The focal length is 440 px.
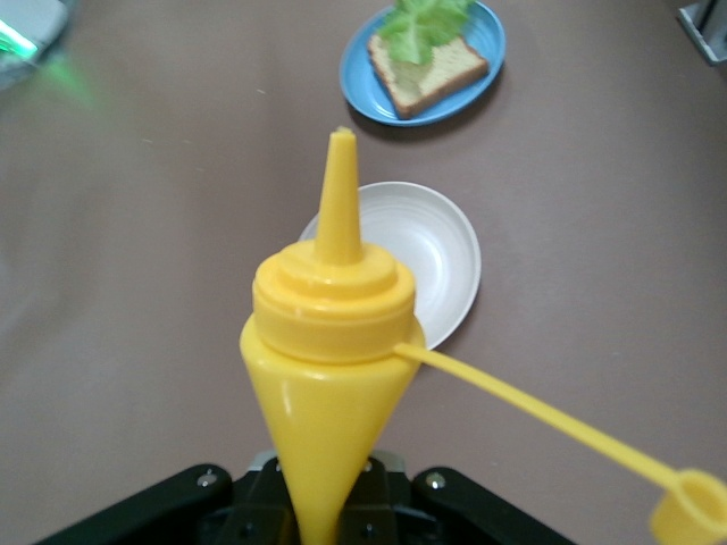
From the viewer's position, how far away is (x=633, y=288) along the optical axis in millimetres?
391

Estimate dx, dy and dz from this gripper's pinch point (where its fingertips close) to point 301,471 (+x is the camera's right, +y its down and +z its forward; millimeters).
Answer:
(-4, -15, -66)

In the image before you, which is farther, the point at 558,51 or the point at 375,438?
the point at 558,51

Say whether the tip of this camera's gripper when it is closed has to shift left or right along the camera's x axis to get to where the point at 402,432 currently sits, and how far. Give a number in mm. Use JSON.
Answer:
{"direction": "right", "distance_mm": 44}

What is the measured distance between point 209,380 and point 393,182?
0.973 ft

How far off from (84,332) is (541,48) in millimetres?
658

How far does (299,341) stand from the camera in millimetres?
89

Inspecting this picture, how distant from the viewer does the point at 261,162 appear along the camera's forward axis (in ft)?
1.86

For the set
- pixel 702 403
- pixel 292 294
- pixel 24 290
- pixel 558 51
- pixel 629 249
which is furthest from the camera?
pixel 24 290

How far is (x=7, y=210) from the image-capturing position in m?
0.68

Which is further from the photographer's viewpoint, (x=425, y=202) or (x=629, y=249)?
(x=425, y=202)

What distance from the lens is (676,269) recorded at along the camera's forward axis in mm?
386

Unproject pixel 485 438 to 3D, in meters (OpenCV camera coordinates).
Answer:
(0.105, 0.145, 0.386)

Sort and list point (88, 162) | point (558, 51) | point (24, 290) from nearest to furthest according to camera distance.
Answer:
point (558, 51)
point (24, 290)
point (88, 162)

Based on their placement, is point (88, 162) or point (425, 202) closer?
point (425, 202)

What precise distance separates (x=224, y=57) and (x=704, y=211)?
0.64 m

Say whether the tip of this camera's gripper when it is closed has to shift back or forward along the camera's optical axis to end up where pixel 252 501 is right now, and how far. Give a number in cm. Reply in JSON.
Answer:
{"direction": "back", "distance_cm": 6.3}

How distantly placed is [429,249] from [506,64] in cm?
24.6

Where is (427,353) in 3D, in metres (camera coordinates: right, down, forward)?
(0.013, 0.017, 0.097)

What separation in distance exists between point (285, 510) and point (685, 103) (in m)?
0.53

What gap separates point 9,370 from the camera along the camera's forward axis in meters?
0.57

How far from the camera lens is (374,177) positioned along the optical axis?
0.51 metres

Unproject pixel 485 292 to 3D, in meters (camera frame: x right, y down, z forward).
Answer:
(0.116, 0.017, 0.429)

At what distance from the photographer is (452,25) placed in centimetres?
51.1

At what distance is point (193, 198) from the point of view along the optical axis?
58.1 centimetres

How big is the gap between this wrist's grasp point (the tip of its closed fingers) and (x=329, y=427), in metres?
0.08

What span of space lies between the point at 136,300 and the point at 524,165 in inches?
19.22
